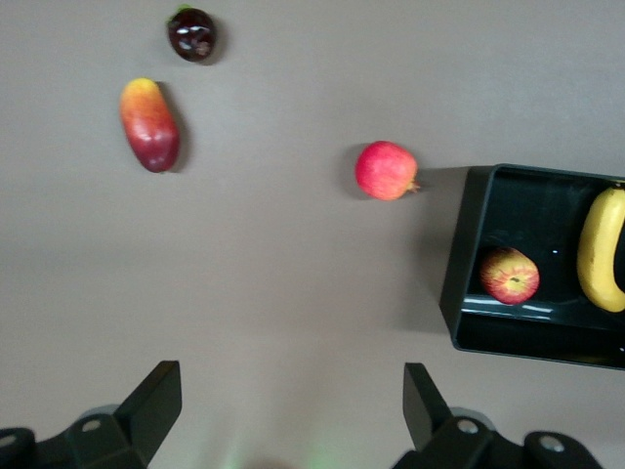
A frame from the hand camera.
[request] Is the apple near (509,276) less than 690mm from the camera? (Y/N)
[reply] Y
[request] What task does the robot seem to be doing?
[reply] It seems to be sorting or gathering pieces of produce into a container.
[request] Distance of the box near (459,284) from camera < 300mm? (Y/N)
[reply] N
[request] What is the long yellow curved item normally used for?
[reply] Eating as a fruit
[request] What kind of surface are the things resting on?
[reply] They are on a plain, smooth, light grey surface.
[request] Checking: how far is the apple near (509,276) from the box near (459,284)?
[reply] 70mm
